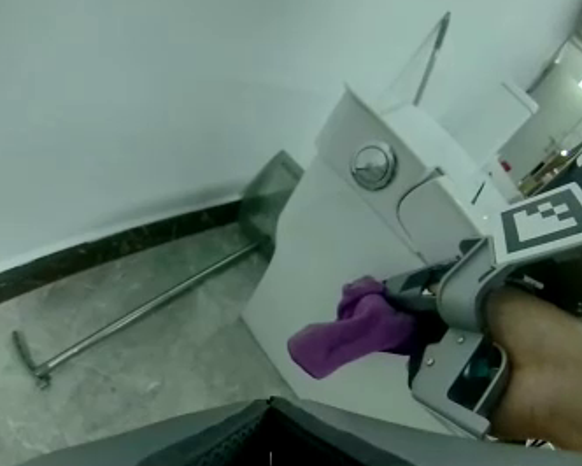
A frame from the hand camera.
<question>I'm trying to figure out if the point at (114, 368) or the point at (195, 317) is closer to the camera. Which? Reply in plain English.</question>
<answer>The nearer to the camera, of the point at (114, 368) and the point at (195, 317), is the point at (114, 368).</answer>
<question>Straight-line distance, the point at (335, 170) to the point at (227, 267) in centimetres? Reply in plain English.</question>
<answer>The point at (335, 170) and the point at (227, 267) sit about 46.1 centimeters from each other.</answer>
<question>what's the gap in depth from the point at (30, 358) to the point at (184, 218)
In centimetres, please. Reply in plain English.</question>
<answer>The extra depth of the point at (184, 218) over the point at (30, 358) is 30.1 centimeters.</answer>
<question>how far away is the point at (227, 267) from the camera in this shot
In centimetres, please. Reply in plain English.</question>
<answer>Along the camera's viewing axis, the point at (227, 267) is 67.9 centimeters out.</answer>
